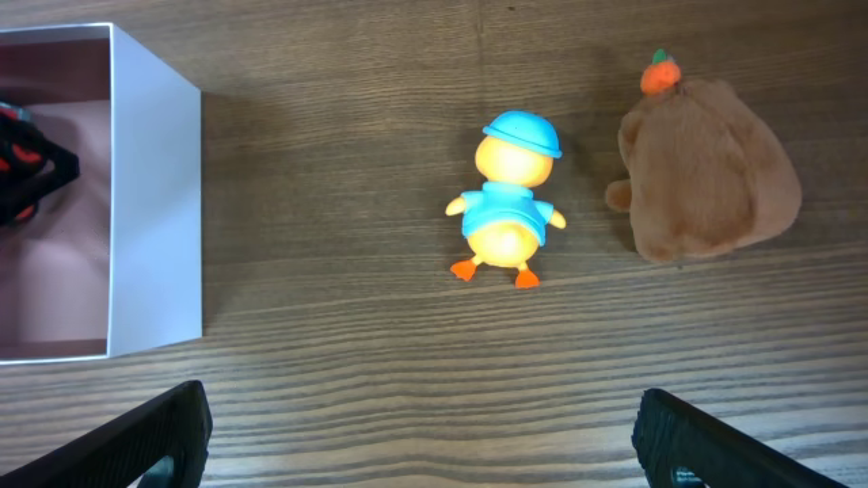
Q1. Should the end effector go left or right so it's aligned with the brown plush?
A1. right

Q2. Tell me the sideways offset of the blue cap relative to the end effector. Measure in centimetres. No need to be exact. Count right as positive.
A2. +6

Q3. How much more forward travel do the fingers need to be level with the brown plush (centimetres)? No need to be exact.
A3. 16

